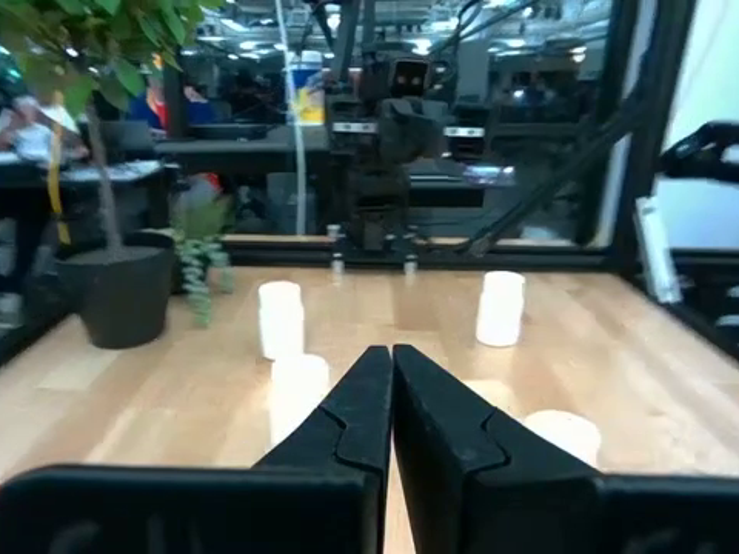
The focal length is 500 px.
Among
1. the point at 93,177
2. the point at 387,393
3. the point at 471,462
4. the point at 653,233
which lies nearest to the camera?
the point at 471,462

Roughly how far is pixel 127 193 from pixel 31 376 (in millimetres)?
1729

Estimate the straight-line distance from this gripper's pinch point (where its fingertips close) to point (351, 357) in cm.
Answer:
38.2

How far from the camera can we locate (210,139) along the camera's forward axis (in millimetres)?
1067

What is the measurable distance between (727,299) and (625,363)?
366 mm

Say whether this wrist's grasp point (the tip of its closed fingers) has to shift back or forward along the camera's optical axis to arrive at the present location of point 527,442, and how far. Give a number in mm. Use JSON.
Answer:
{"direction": "back", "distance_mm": 44}

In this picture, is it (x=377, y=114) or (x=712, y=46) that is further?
(x=712, y=46)

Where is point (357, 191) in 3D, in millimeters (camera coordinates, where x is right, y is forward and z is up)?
(-17, 691, 118)

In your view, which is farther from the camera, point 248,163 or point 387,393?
point 248,163

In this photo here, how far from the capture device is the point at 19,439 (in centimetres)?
34.7

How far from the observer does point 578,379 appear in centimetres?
46.3

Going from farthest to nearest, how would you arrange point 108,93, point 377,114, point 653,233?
1. point 653,233
2. point 377,114
3. point 108,93

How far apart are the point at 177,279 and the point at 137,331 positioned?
13.5 cm

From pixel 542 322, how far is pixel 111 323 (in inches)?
18.04

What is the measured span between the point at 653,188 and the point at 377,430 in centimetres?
74.9

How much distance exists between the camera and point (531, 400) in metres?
0.43

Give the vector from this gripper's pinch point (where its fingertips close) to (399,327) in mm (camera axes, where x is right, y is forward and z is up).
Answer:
(31, 445, -35)

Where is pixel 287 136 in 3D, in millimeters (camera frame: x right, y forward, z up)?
(-181, 1079, 307)

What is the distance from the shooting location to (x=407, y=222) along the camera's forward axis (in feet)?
2.45

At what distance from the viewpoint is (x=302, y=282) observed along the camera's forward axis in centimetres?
67.7

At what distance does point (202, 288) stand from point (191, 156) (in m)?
0.55

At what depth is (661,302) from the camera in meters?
0.64

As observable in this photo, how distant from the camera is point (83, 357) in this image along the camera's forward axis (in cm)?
46.3

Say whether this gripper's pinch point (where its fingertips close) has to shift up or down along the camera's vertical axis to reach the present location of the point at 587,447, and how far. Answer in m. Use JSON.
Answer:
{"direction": "down", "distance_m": 0.068}

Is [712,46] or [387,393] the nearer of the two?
[387,393]

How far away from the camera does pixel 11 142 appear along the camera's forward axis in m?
2.02

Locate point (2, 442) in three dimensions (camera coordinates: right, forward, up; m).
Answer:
(-0.271, 0.343, -0.122)
